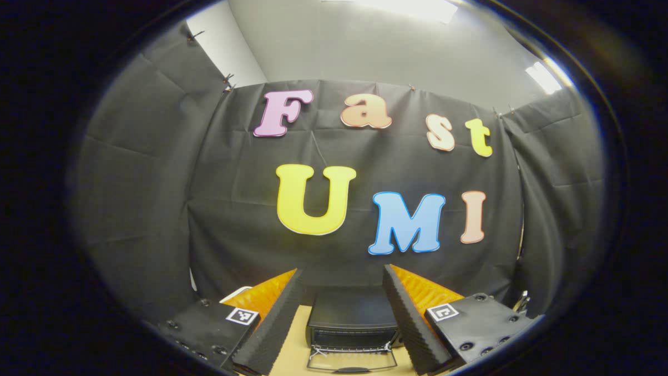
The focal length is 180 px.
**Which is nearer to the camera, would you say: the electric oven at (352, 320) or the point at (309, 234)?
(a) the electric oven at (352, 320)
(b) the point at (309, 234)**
a

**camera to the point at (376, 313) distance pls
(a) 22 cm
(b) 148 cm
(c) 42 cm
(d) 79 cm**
c

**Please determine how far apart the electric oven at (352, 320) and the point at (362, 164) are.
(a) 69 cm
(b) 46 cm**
a

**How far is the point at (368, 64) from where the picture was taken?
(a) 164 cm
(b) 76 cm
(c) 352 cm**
a

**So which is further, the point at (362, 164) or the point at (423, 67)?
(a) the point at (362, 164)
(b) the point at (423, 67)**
b

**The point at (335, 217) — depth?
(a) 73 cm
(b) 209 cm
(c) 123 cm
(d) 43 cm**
a

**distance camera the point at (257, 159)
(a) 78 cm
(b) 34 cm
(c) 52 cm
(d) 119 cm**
a

